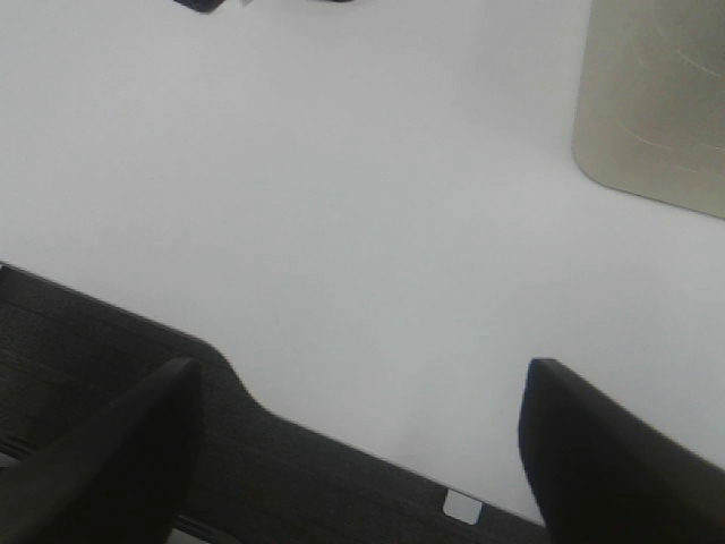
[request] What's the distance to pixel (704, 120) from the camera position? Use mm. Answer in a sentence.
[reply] I'd say 311mm.
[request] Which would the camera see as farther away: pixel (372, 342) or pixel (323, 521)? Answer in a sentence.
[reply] Pixel (323, 521) is further away.
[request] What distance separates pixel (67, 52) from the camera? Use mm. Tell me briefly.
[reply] Approximately 408mm.
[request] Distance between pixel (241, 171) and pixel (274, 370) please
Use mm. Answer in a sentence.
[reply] I get 136mm.
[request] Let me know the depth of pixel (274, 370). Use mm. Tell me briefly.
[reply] Estimated at 338mm.
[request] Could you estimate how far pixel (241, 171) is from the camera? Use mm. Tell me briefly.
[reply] 384mm, roughly.
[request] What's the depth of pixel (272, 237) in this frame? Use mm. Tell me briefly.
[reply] Maybe 368mm.
